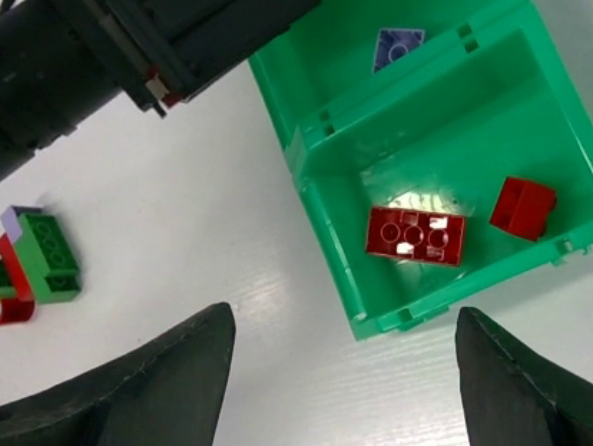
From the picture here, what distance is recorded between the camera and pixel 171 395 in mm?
106

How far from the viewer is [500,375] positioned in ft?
0.31

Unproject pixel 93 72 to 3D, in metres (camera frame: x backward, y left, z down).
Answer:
(-0.263, 0.089, -0.066)

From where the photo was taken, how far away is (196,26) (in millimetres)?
249

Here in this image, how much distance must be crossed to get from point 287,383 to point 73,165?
11.21 inches

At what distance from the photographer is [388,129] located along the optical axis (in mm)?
330

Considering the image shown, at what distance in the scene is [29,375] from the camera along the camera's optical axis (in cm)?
56.0

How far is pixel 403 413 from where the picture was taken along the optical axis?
0.37 meters

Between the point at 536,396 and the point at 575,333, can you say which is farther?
the point at 575,333

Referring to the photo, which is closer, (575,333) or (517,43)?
(517,43)

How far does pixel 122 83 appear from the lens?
0.26 metres

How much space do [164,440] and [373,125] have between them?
24.1 cm

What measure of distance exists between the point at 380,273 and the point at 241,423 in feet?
0.56

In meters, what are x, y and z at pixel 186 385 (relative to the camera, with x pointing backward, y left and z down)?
(-0.115, 0.022, 0.033)

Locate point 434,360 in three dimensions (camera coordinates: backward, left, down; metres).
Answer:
(-0.357, -0.090, 0.090)

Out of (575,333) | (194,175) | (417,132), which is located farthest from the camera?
(194,175)

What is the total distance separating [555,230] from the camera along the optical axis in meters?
0.32

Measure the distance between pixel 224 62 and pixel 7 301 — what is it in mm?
390

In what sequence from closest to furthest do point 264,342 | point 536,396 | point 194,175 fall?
point 536,396 < point 264,342 < point 194,175

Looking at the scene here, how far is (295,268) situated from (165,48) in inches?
8.28

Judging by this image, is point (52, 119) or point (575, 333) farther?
point (575, 333)

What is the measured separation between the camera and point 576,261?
0.32 meters

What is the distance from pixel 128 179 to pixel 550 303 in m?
0.35
